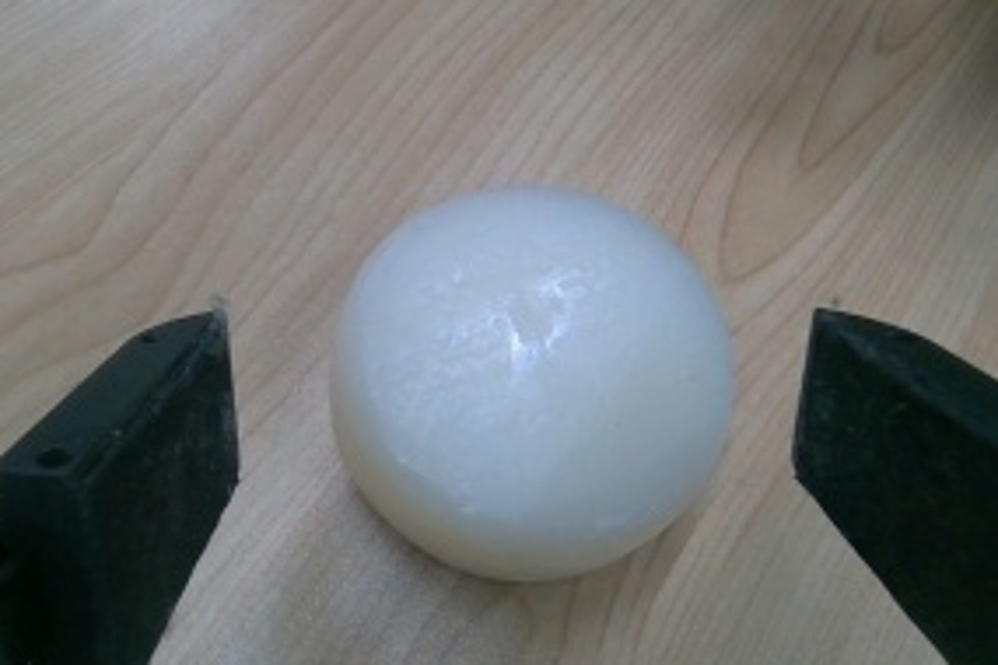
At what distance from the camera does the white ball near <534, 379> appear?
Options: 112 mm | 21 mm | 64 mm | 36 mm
112 mm
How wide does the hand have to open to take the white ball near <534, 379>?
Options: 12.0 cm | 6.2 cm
6.2 cm
